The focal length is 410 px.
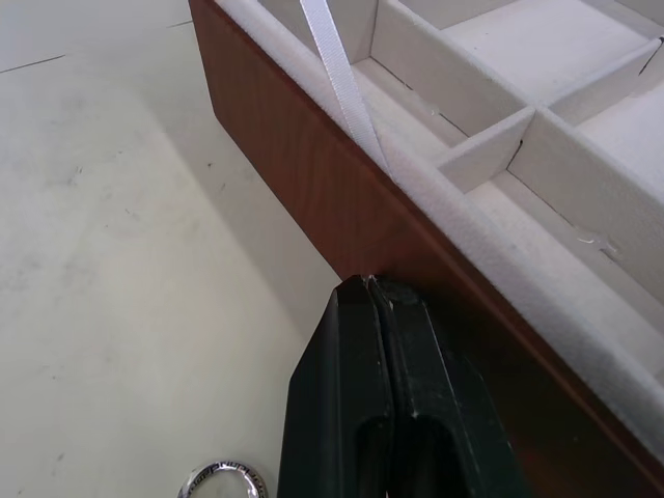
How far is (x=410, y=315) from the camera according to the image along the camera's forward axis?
76 millimetres

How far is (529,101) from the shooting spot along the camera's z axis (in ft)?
0.412

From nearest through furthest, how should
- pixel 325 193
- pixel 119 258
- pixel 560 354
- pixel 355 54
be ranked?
1. pixel 560 354
2. pixel 325 193
3. pixel 119 258
4. pixel 355 54

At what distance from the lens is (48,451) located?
9.8cm

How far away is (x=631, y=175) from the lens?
0.112m

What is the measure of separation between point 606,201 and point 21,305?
173 millimetres

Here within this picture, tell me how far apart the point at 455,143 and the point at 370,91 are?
0.040m

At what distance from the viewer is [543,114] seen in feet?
0.399

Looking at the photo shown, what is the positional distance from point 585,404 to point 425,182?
43 mm

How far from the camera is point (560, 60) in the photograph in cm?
18.0

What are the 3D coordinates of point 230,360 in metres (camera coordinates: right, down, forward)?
(-0.027, 0.031, 0.111)

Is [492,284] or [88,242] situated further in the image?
[88,242]

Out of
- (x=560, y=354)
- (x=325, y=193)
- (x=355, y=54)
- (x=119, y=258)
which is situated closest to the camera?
(x=560, y=354)

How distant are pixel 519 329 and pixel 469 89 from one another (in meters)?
0.103

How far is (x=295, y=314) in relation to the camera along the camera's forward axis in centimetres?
12.0

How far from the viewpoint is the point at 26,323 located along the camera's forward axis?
114 mm

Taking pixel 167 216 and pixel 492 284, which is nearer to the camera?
pixel 492 284

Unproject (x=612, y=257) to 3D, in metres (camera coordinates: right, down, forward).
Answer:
(0.090, 0.003, 0.129)

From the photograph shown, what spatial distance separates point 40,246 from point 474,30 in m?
0.197

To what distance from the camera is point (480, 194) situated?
0.138 m

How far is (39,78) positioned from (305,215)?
137 mm

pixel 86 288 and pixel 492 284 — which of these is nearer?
pixel 492 284

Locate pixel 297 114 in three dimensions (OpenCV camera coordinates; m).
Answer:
(-0.008, -0.031, 0.096)
